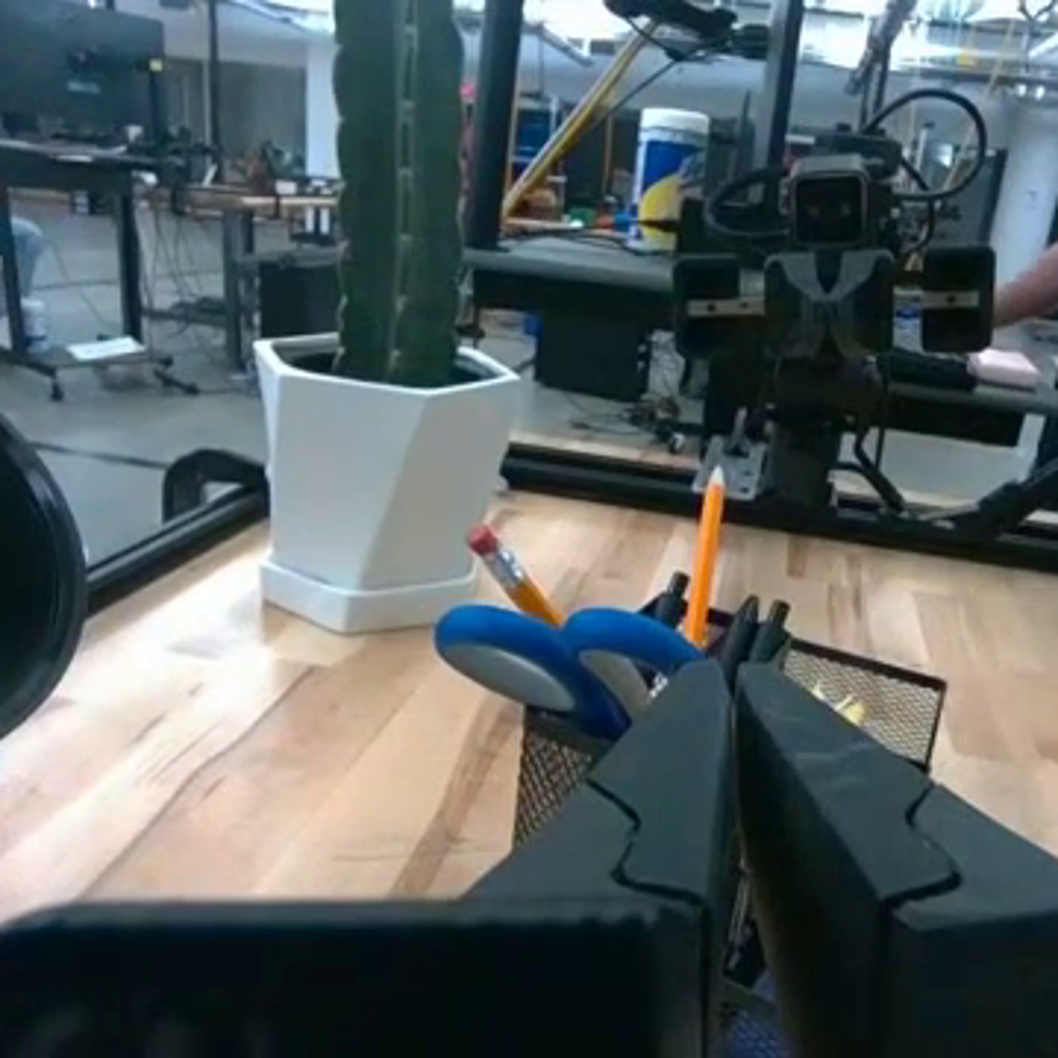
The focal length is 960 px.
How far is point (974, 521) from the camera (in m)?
0.60
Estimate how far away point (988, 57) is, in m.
3.36
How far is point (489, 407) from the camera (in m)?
0.50
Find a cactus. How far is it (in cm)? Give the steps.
Location: (386, 204)
Edge pixels: (343, 192), (458, 194)
Apparent span = √((458 − 343)² + (194 − 192)²) = 115 px
Actual span ≈ 5.8 cm
Depth = focal length × actual span ÷ apparent span = 960 × 5.8 ÷ 115 = 48.4 cm
